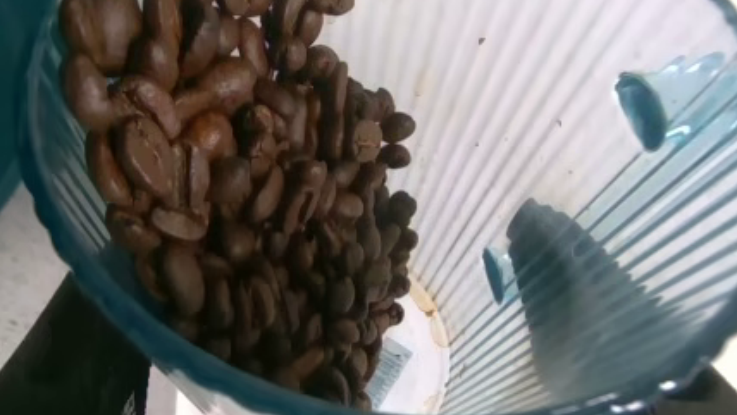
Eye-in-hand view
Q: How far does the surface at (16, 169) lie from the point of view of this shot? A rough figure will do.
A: around 5 inches
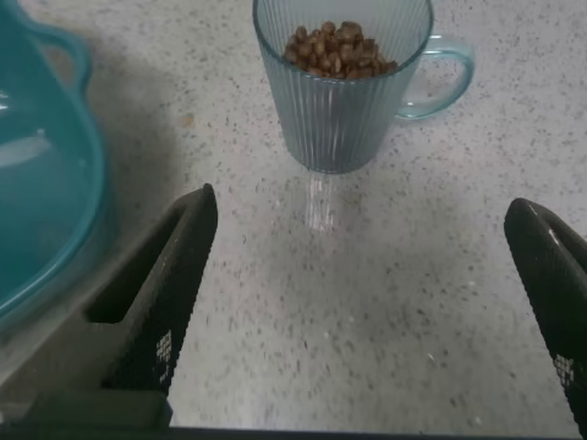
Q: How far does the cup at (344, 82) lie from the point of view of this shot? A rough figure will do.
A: around 7 inches
